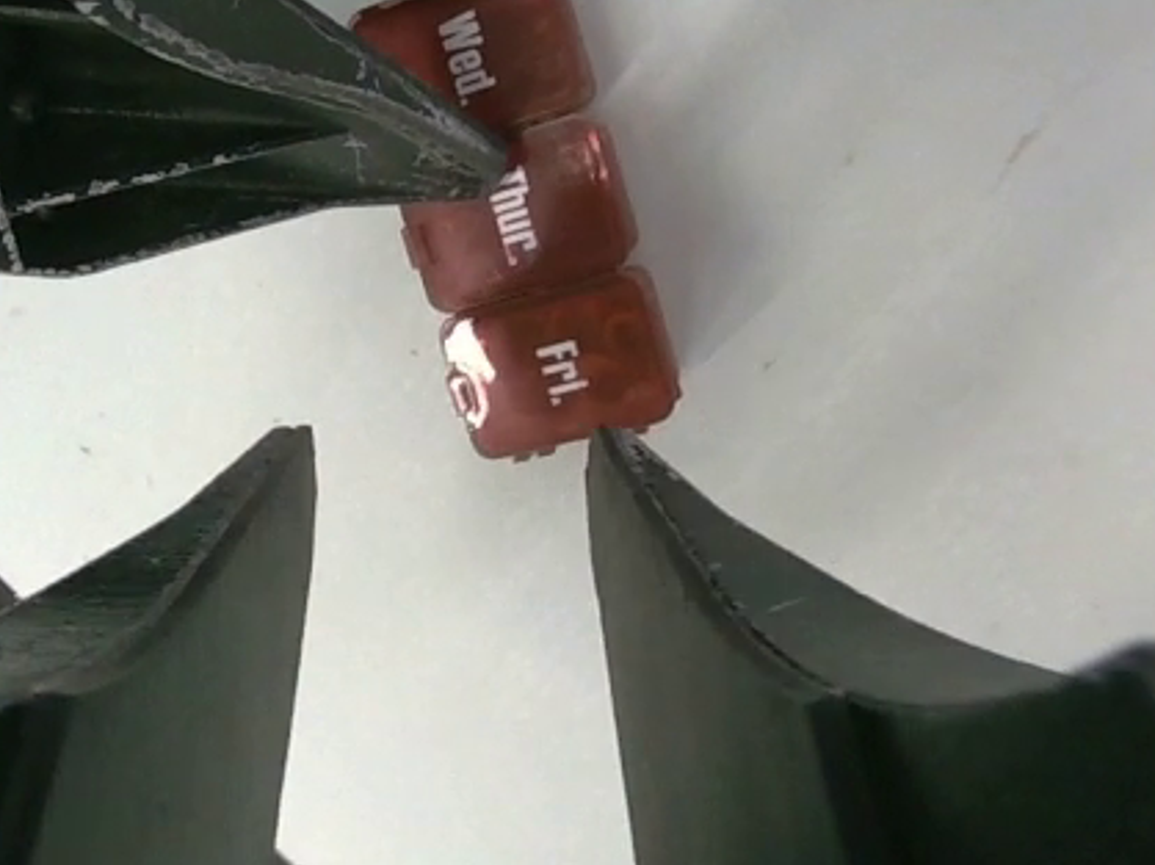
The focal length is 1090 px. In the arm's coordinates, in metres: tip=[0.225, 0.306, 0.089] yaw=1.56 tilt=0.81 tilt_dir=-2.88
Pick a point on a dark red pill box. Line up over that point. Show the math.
Dark red pill box: at (565, 366)
Going straight down, the gripper lands at: (526, 385)
Error right in the image ~ 0.007 m
Error up in the image ~ 0.004 m
Image right, in the arm's axes = (cos(yaw), sin(yaw)) = (cos(1.56), sin(1.56)) = (0.011, 1.000)
Image up, in the arm's axes = (-sin(yaw), cos(yaw)) = (-1.000, 0.011)
Move = error right * image right + error up * image up = 0.007 * (0.011, 1.000) + 0.004 * (-1.000, 0.011) = (-0.004, 0.007) m
New position = tip + move = (0.225, 0.306) + (-0.004, 0.007) = (0.221, 0.313) m
Length of the move = sqrt((-0.004)**2 + 0.007**2) = 0.008 m
Lined up before moving (within 0.02 m)? 0.008 < 0.02, so yes
